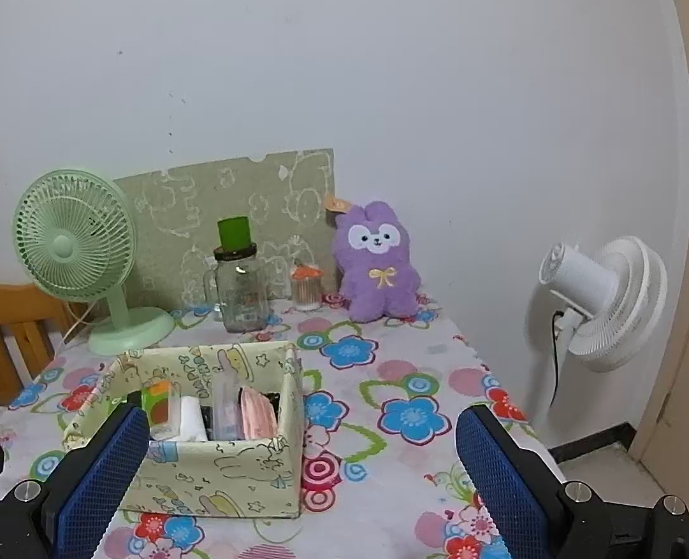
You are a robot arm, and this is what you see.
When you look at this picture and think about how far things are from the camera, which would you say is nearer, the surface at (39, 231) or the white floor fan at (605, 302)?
surface at (39, 231)
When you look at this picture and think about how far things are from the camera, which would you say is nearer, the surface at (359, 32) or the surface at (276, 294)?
surface at (359, 32)
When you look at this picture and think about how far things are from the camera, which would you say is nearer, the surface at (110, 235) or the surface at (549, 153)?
surface at (110, 235)
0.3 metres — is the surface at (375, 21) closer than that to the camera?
no
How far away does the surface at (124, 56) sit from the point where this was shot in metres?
0.581
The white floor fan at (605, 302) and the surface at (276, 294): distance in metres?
0.667
